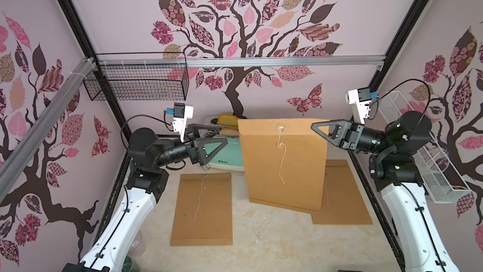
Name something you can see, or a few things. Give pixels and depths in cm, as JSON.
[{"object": "black wire basket", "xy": [163, 75], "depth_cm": 95.1}]
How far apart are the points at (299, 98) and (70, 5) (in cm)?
97.0
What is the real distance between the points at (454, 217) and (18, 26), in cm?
134.7
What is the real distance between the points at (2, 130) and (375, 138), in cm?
90.5
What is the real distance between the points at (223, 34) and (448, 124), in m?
0.806
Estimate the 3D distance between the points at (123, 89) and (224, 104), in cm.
44.8
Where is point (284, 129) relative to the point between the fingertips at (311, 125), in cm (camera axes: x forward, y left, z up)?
2.3, 6.3, -0.7
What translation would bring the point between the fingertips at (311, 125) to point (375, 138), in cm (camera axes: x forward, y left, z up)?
-4.8, -13.1, -3.7
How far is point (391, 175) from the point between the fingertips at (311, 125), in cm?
20.2
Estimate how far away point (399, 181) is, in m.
0.479
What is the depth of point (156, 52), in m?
0.925
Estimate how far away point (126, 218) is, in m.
0.469
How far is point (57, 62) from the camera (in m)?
0.750
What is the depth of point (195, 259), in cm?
84.2
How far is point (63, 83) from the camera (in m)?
0.774
